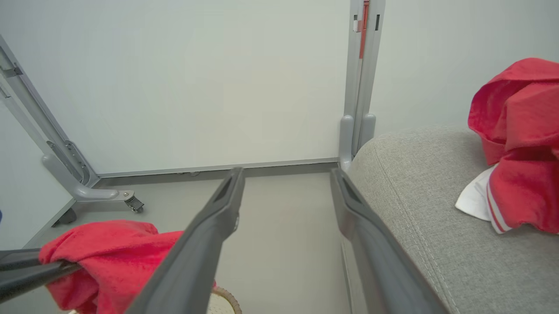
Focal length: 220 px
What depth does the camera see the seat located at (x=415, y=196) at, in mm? Approx. 245 millimetres.
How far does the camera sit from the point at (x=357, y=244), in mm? Approx. 75 millimetres.
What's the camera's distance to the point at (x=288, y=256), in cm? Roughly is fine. Approx. 55 centimetres.
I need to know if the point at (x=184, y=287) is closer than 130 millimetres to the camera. Yes.
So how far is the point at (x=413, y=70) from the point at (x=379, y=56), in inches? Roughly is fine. Approx. 4 inches.
